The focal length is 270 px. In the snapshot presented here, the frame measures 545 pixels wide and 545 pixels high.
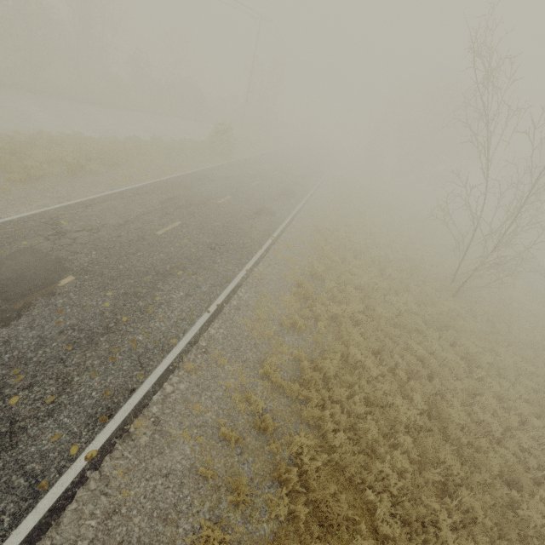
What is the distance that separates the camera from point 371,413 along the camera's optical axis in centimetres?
741

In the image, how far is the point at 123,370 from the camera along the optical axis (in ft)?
19.6

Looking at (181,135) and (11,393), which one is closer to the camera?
(11,393)

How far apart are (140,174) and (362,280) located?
13.3 m

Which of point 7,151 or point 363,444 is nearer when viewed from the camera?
point 363,444

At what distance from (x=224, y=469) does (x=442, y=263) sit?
17.9 meters

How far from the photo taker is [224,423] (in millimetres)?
5898

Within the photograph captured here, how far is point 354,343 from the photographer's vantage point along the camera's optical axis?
9.22 metres

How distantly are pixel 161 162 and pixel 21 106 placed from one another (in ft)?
38.5

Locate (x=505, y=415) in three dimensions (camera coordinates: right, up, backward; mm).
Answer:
(7165, -4388, -8383)

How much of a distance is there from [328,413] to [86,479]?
4987mm

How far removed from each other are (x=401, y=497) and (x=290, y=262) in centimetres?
859

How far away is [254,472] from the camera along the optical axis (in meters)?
5.37

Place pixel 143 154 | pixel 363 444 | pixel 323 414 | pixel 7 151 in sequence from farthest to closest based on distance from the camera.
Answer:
1. pixel 143 154
2. pixel 7 151
3. pixel 323 414
4. pixel 363 444

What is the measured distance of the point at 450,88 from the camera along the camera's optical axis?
34594 mm

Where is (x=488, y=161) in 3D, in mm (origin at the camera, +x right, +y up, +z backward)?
(10342, 5324, -13055)

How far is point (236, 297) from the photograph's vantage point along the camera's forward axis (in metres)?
9.35

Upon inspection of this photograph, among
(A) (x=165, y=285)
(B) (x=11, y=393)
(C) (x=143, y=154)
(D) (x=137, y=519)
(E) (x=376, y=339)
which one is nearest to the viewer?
(D) (x=137, y=519)

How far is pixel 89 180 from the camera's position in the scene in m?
12.9

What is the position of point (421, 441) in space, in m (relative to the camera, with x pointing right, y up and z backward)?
(3.79, -4.31, -6.95)

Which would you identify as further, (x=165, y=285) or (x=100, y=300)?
(x=165, y=285)

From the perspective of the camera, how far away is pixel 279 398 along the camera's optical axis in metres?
6.82
